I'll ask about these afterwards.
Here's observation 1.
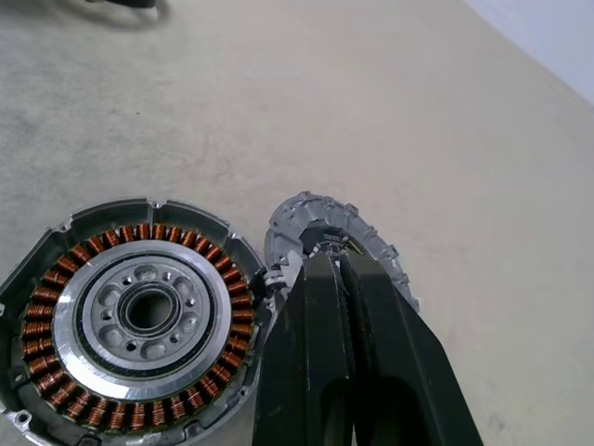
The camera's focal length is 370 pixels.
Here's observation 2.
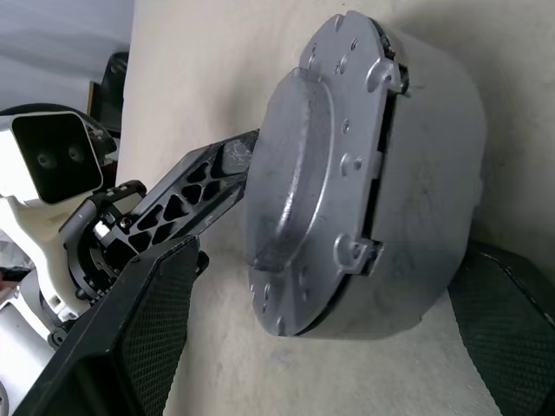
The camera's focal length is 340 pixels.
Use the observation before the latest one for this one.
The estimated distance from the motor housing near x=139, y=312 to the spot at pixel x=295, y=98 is 0.199 m.
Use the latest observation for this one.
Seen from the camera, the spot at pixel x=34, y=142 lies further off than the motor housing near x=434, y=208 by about 0.070 m.
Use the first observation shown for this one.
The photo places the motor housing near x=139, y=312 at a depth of 0.135 m.
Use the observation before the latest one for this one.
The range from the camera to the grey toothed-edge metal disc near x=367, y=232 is 0.189 m.
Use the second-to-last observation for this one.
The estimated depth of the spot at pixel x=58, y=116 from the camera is 0.189 m.
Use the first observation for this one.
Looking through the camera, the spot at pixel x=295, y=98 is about 0.276 m away.
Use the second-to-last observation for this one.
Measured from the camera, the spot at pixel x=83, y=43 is 0.227 m away.
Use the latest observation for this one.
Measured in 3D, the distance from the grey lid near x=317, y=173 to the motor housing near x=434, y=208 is 0.026 m.
